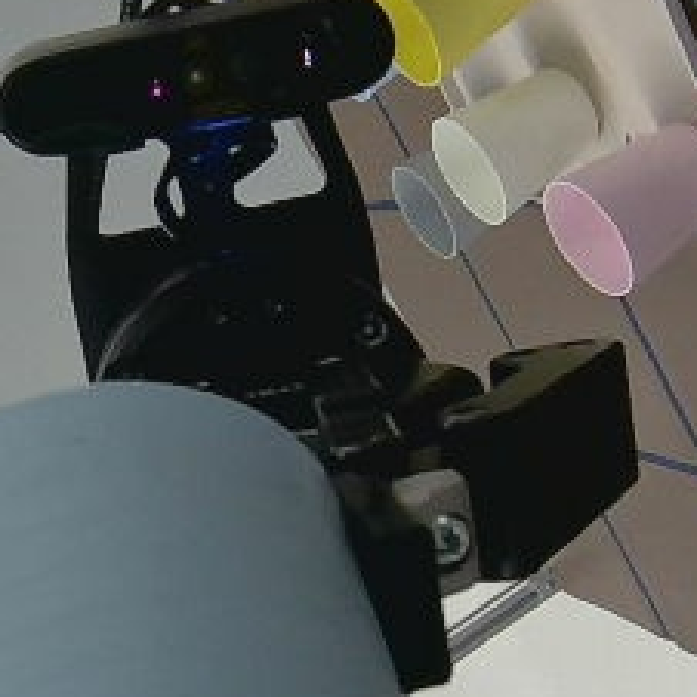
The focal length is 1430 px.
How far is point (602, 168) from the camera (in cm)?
81.3
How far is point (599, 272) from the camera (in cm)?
84.1
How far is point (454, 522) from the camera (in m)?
0.219
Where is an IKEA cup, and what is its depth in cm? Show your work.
Pixel: (630, 208)
Endpoints: (617, 153), (669, 258)
Size in the image = √((669 - 617)² + (258 - 153)²) = 117 px
Actual size ≈ 6.6 cm
Depth = focal length × actual size / size in the image = 1430 × 6.6 / 117 = 80.7 cm
